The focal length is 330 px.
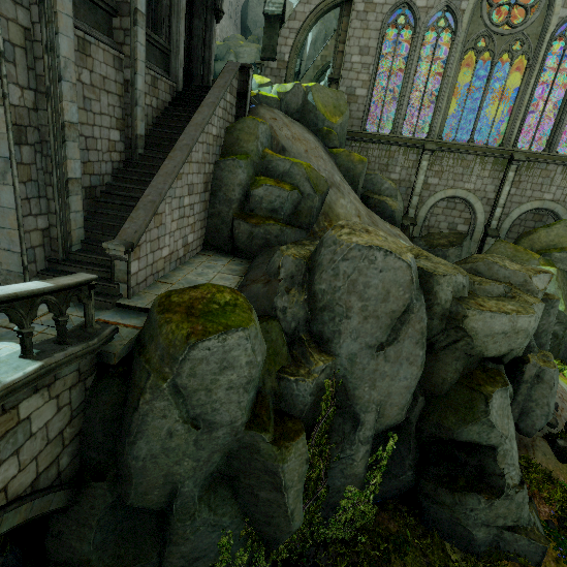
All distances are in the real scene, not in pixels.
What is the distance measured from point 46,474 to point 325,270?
6.71 meters

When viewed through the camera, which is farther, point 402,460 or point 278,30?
point 278,30

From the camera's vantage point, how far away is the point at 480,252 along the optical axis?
21.4m

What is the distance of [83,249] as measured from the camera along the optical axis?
8501 mm

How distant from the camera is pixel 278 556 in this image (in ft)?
27.4

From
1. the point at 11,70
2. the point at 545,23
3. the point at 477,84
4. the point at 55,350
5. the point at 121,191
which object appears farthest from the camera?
the point at 477,84

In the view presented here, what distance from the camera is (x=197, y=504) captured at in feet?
22.1

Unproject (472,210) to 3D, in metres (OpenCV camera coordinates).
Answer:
(11.71, -4.61, 21.08)

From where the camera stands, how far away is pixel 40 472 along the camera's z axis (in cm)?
528

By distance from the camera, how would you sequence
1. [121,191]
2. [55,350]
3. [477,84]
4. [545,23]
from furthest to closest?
[477,84]
[545,23]
[121,191]
[55,350]

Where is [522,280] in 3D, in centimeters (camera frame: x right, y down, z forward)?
(770, -13, 1115)

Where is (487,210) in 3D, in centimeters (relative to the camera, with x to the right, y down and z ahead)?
(1259, -458, 2100)

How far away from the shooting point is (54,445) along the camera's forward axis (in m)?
5.46

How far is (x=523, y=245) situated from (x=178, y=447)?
2184 cm

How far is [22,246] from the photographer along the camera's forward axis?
23.9 ft

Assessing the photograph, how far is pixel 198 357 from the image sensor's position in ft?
19.6

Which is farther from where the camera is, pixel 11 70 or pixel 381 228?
pixel 381 228

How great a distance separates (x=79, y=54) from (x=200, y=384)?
857cm

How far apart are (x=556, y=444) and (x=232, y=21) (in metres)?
56.3

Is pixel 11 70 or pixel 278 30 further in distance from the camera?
pixel 278 30

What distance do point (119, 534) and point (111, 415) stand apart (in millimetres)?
2697

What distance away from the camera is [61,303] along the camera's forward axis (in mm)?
5253

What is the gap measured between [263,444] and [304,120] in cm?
1622
